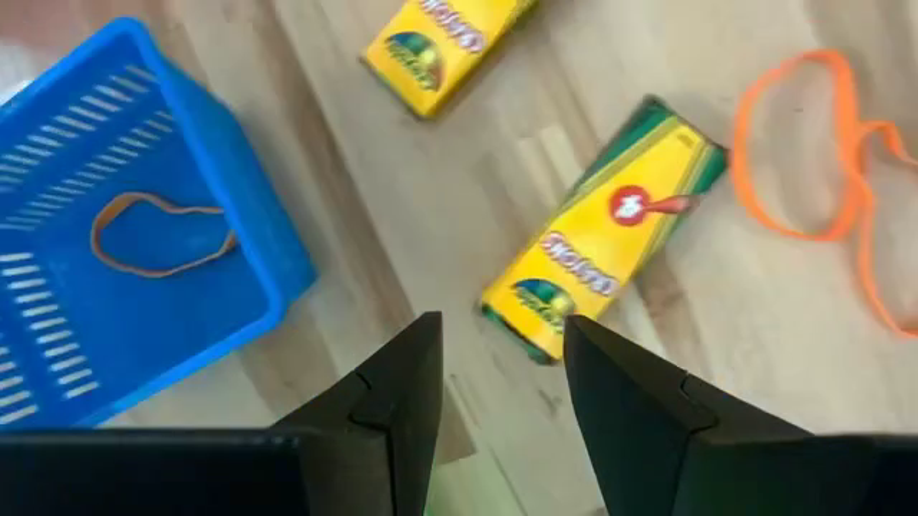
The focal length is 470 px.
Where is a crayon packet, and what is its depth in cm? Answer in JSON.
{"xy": [603, 242], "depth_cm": 17.1}
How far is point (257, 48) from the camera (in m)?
0.204
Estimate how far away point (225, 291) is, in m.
0.213
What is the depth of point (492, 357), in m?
0.195
